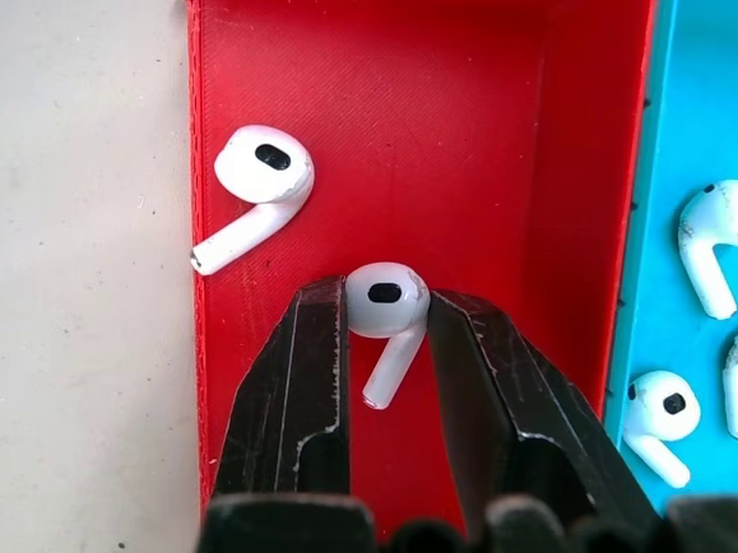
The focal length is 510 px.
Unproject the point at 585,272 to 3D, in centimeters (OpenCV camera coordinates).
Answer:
(3.9, -0.1, 9.1)

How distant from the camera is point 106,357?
0.107m

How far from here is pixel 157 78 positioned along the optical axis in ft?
0.323

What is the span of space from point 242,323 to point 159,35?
0.198 feet

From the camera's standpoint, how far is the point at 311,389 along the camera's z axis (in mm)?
64

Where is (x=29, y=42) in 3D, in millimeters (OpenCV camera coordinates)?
(-66, -45, 94)

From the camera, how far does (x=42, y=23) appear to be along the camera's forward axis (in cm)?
9.4

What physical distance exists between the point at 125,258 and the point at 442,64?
0.253 ft

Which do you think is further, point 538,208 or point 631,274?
point 538,208

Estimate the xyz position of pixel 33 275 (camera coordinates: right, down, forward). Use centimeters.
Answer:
(-7.0, 0.0, 10.2)

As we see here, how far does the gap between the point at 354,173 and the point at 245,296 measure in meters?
0.035

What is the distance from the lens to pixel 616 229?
8.3 cm

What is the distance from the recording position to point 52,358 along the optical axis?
0.106 m

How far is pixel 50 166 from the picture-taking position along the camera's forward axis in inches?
3.89

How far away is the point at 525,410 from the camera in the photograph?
65mm

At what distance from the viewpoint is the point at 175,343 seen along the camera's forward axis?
10.9cm

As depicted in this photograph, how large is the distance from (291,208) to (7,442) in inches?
3.21

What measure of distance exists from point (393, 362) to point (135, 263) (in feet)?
0.191

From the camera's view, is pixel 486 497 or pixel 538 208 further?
pixel 538 208

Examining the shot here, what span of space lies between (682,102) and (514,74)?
0.129 ft

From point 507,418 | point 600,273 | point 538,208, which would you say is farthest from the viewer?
point 538,208

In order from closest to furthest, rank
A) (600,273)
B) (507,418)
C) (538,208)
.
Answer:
(507,418)
(600,273)
(538,208)
